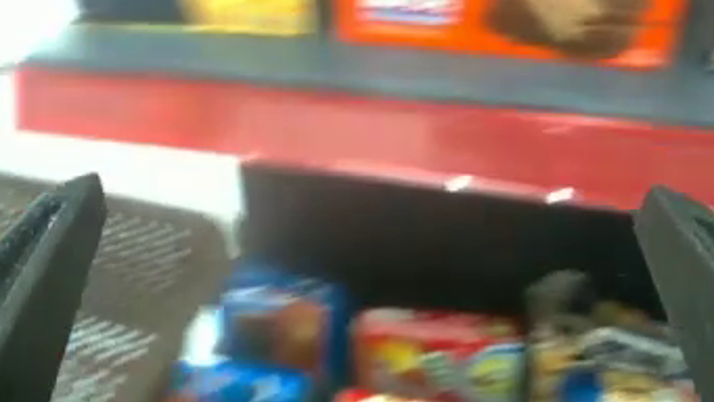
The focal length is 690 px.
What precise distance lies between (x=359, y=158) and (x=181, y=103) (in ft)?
0.325

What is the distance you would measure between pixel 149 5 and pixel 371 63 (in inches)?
5.51

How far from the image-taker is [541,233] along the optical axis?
471 millimetres

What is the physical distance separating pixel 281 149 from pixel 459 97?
9.6 cm

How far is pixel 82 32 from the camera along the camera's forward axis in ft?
1.309

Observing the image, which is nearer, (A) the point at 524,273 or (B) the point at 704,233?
(B) the point at 704,233

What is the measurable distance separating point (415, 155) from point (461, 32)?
7.8cm

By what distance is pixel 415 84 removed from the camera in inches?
13.92

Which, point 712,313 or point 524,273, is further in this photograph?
point 524,273

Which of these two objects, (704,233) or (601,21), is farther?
(601,21)

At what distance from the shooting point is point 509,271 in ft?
1.589

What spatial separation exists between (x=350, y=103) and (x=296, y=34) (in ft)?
0.245

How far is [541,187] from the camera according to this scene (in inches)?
13.62

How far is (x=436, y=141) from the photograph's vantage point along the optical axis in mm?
350

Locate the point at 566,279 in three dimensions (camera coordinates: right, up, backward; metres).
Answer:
(0.139, -0.053, -0.464)

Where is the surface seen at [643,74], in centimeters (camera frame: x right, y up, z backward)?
(14.3, 6.3, -35.6)

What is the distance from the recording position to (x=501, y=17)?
14.70 inches

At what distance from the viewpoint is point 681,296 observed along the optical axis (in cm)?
11.4

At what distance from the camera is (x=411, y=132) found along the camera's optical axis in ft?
1.145

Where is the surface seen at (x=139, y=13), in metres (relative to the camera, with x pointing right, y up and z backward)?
(-0.130, 0.111, -0.407)

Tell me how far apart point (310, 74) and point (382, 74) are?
0.037 meters
